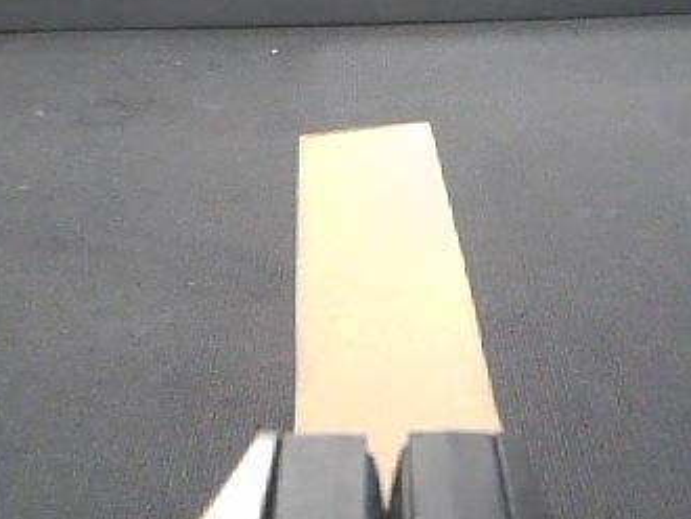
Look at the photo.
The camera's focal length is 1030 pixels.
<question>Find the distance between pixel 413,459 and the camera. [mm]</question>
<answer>I'd say 105 mm.</answer>
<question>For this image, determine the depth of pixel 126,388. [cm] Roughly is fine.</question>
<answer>Its depth is about 51 cm.</answer>
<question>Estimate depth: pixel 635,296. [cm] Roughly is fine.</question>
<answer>Around 56 cm.</answer>
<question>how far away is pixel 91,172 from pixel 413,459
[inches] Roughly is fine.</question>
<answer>Looks like 25 in.</answer>
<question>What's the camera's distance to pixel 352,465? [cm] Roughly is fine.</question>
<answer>Maybe 11 cm.</answer>
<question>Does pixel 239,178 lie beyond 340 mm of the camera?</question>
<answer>yes</answer>
